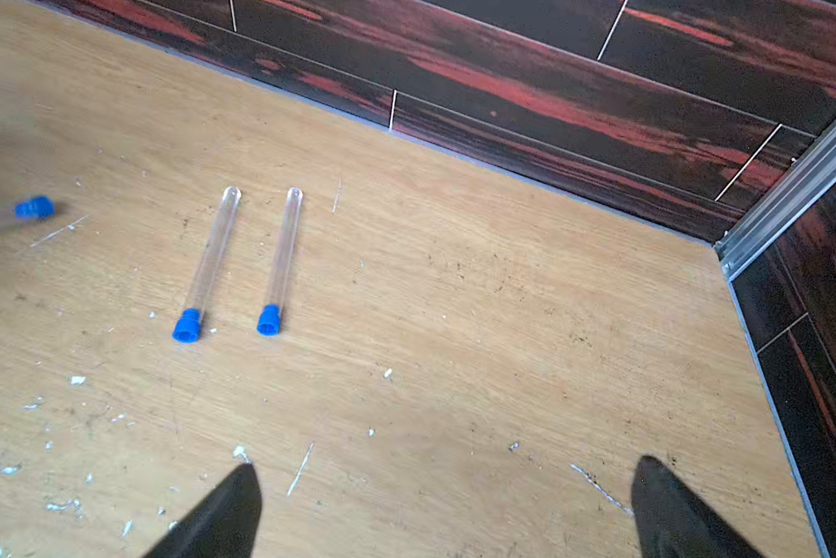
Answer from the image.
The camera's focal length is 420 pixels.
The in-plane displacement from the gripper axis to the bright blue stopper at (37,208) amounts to 0.337 m to the left and 0.041 m down.
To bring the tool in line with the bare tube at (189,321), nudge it left.
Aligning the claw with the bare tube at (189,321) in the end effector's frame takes 0.189 m to the left and 0.099 m down.
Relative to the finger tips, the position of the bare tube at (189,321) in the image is higher.
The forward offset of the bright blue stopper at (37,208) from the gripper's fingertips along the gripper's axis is 0.256 m.
